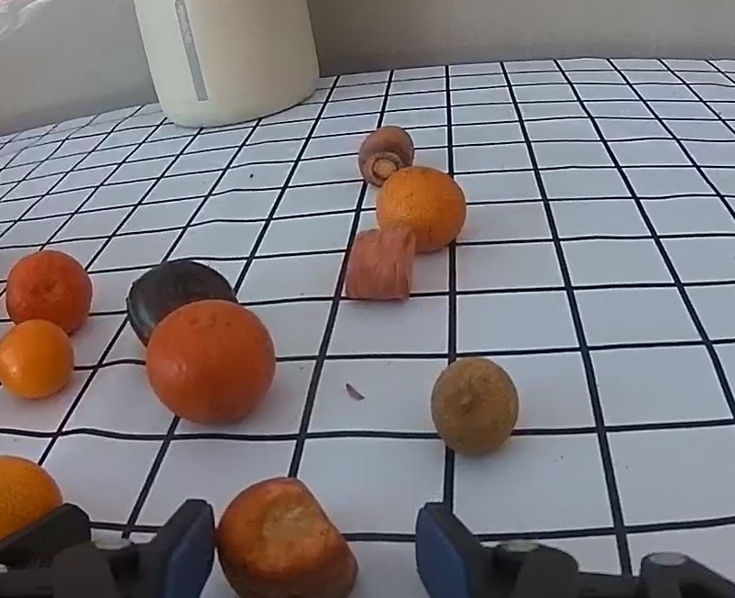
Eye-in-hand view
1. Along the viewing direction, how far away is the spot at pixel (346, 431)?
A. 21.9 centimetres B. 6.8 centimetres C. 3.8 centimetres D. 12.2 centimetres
A.
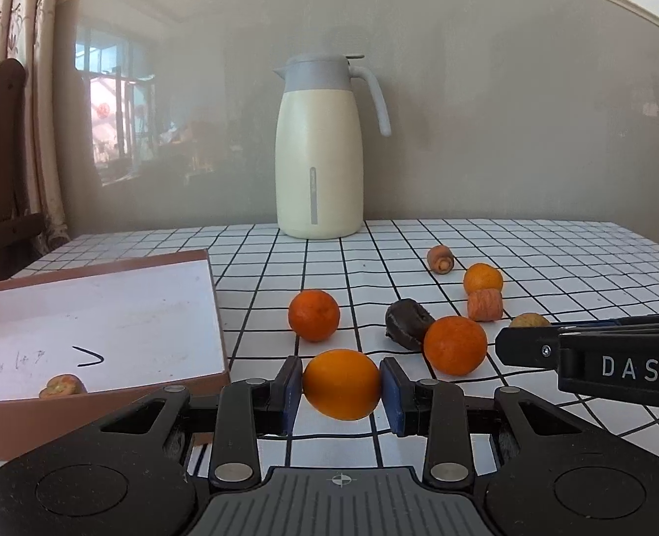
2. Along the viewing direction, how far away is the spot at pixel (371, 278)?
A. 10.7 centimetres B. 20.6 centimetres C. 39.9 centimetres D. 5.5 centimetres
C.
